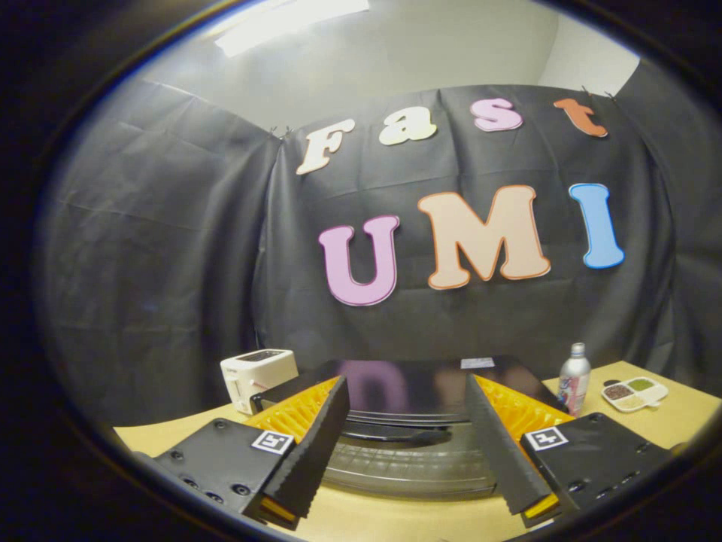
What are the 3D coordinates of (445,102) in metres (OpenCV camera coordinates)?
(0.278, -0.767, 0.704)

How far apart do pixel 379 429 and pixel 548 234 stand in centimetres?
65.7

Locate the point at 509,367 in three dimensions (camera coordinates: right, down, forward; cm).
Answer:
(19.6, 15.3, 26.6)

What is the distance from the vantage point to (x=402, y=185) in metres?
0.728

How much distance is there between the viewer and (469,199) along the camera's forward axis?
0.623 metres

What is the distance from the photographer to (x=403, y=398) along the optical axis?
0.231m

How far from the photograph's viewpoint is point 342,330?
0.778 meters

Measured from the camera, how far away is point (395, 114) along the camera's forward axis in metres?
0.791

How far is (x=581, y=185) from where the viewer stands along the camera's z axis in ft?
1.525

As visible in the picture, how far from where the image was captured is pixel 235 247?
2.965 feet

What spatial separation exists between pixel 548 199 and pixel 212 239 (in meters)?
1.143

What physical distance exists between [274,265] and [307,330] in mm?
318

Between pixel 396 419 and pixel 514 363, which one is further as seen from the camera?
pixel 514 363

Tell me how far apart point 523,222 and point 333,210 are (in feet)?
2.029

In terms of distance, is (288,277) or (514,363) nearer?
(514,363)

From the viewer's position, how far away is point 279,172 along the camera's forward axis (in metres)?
1.042

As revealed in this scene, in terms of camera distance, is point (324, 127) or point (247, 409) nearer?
point (247, 409)

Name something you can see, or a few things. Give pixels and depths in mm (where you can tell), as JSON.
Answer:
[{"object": "white pop-up toaster", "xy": [254, 375], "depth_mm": 494}, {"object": "black toaster oven", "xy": [405, 391], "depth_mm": 250}, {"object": "slim drink bottle", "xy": [574, 378], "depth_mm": 263}, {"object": "white divided dish", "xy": [635, 393]}, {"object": "dark handle", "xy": [394, 435], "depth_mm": 163}]
